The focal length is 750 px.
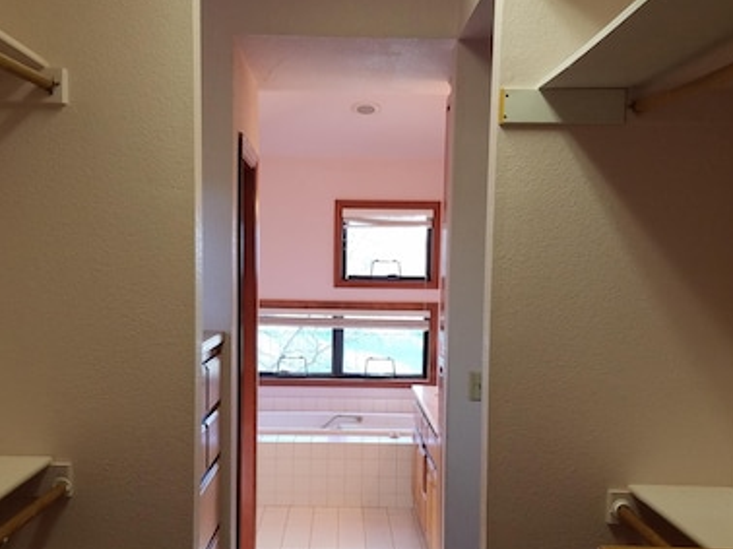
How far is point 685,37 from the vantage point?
4.79 ft

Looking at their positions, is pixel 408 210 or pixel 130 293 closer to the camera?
pixel 130 293

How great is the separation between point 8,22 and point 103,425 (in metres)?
0.99

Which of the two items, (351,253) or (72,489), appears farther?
(351,253)

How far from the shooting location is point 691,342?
1.87 meters

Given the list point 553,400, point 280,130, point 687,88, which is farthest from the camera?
point 280,130

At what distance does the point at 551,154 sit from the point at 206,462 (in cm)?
142

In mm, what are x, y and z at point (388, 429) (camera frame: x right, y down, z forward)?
(166, 1167, 5576)

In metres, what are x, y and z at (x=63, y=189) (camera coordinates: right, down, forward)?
(-0.73, -0.20, 1.82)

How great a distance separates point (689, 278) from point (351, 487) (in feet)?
11.2

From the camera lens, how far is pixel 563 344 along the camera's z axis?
1.86 meters

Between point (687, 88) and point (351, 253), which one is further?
point (351, 253)

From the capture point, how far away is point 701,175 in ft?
6.16

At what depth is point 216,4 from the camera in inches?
105

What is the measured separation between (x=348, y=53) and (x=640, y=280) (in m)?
1.43

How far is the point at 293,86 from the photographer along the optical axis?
3361mm

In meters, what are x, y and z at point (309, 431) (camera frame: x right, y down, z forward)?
(-0.39, 1.07, 5.05)

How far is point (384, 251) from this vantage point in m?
5.93

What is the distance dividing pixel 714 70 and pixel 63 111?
4.79ft

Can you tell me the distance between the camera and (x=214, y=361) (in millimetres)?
2548

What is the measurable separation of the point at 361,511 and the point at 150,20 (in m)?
3.66

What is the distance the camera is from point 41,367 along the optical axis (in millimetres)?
1819

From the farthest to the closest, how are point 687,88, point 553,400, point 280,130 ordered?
point 280,130, point 553,400, point 687,88
